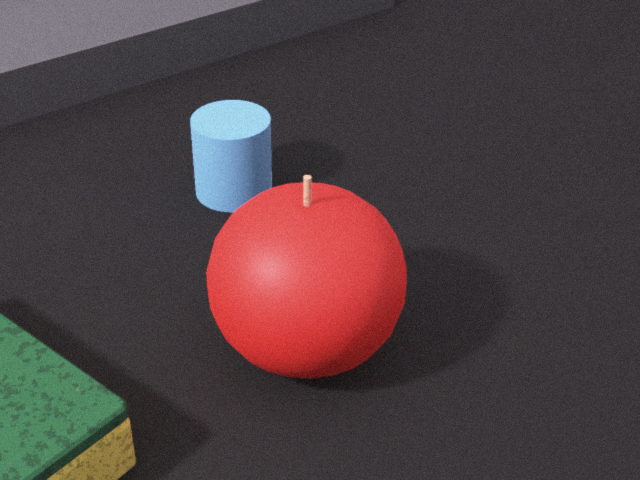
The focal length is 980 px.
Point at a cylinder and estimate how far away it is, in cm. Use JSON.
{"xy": [231, 153], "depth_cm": 39.0}
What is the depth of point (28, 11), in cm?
55.9
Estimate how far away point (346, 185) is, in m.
0.42
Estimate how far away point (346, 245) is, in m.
0.30
